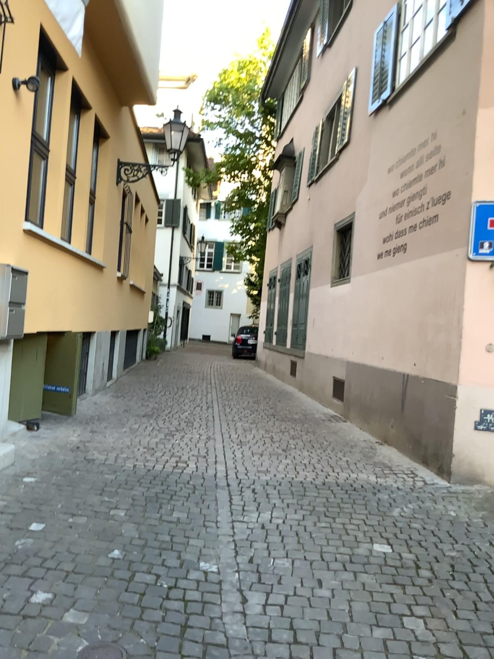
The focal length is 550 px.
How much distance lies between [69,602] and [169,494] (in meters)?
1.68

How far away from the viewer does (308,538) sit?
3.58 m

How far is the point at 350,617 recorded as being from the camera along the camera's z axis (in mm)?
2662

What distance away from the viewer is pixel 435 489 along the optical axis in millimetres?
4793

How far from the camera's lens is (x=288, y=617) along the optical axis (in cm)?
263

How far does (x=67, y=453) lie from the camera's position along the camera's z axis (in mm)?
4969

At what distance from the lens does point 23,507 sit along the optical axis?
3.58 m

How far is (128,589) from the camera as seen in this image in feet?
8.86

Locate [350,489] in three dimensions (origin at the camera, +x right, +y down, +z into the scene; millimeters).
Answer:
(878, 1409, 4621)

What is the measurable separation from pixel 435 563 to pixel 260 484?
1657 mm

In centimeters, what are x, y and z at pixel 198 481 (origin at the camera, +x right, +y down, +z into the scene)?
(-40, 131, 452)

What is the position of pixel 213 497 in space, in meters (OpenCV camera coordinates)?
(-0.25, 1.34, 4.20)

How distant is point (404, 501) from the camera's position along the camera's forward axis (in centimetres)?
442

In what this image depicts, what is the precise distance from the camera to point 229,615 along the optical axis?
2594 millimetres
